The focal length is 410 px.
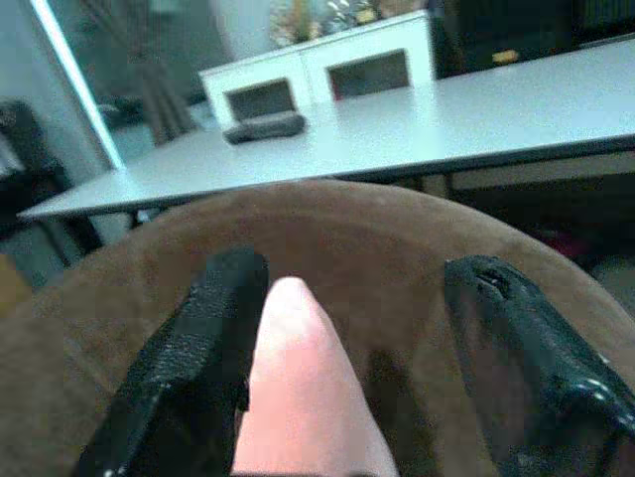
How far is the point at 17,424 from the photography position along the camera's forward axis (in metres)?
0.533

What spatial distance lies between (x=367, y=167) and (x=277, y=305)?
12.08 inches

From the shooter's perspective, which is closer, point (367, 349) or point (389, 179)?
point (367, 349)

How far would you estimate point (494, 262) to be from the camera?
0.279 ft

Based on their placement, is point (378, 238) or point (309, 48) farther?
point (309, 48)

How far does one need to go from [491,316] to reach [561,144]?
505mm

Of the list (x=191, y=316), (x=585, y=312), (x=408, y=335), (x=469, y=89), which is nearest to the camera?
(x=191, y=316)

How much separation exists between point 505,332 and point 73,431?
0.667m

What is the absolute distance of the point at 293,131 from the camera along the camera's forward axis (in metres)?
0.893

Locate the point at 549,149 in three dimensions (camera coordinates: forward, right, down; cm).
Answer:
(49.2, 28.3, -10.7)

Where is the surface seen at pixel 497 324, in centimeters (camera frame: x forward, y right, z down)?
(7.2, 3.2, 1.6)

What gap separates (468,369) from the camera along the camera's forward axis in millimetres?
87

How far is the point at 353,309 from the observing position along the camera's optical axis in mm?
424

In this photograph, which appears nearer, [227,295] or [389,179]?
[227,295]

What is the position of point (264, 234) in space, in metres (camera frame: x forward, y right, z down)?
(0.517, -0.070, -0.004)

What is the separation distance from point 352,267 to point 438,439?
0.182 m

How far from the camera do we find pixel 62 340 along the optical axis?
1.843 ft

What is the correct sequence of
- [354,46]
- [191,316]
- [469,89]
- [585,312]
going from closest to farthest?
1. [191,316]
2. [585,312]
3. [469,89]
4. [354,46]

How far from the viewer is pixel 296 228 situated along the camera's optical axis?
49.6 cm

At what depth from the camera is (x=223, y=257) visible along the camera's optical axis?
0.094 metres

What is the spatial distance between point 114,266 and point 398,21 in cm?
92.0

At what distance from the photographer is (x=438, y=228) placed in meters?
0.407

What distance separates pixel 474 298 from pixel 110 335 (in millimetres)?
605
